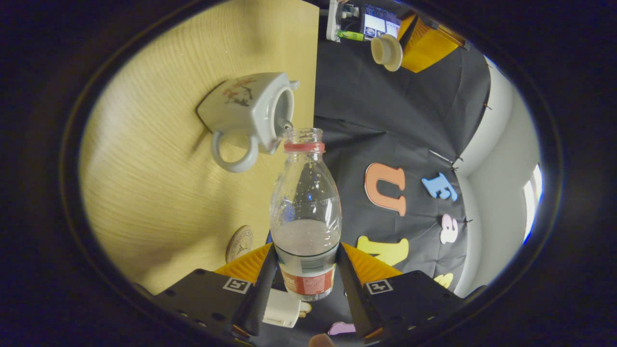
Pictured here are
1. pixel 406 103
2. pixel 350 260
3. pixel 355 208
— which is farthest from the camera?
pixel 406 103

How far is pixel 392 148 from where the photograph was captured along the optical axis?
1.02 meters

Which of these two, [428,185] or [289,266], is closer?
[289,266]

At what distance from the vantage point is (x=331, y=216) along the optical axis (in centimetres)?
10.7

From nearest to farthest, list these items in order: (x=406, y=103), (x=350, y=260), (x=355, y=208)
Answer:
(x=350, y=260)
(x=355, y=208)
(x=406, y=103)

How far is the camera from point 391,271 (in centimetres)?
7.6

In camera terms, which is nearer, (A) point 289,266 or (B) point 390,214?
(A) point 289,266

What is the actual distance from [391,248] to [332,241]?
0.71 m

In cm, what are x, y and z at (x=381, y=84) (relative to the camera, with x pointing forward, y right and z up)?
(74.0, 46.3, 68.1)

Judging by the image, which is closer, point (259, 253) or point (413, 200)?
point (259, 253)

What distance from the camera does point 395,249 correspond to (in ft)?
1.97

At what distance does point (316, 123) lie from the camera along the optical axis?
1041 mm

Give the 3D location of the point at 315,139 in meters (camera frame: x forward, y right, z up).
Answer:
(0.103, 0.004, 0.030)

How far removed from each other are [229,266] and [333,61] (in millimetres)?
1067

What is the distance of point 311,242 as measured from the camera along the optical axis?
103mm

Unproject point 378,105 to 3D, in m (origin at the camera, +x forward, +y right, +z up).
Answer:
(0.893, 0.484, 0.572)

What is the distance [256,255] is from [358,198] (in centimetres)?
70.4

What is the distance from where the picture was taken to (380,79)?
712 millimetres

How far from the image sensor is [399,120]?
0.95 m

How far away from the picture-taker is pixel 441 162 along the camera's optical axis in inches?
44.02

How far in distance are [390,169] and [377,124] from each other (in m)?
0.42

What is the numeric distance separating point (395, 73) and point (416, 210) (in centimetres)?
98.7

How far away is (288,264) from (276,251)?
0.02 m
